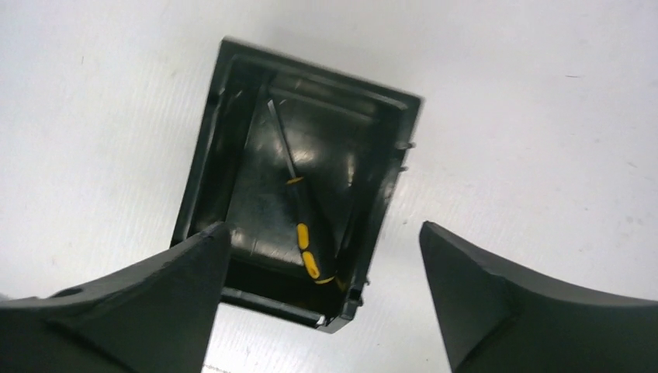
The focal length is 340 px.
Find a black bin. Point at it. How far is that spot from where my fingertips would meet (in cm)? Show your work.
Where the fingertips would meet: at (326, 229), depth ≈ 14.9 cm
Black bin: at (348, 118), depth ≈ 26.4 cm
Forward = object depth - fingertip depth = 26.4 - 14.9 = 11.5 cm
Right of the fingertips ≈ 1.7 cm
Down from the fingertips ≈ -7.4 cm
Distance = √(forward² + right² + down²) = √(11.5² + 1.7² + (-7.4)²) = 13.8 cm
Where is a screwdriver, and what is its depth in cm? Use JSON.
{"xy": [316, 245], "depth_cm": 25.4}
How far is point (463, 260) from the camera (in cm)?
10.4
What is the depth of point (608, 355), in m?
0.05
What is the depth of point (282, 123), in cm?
26.4
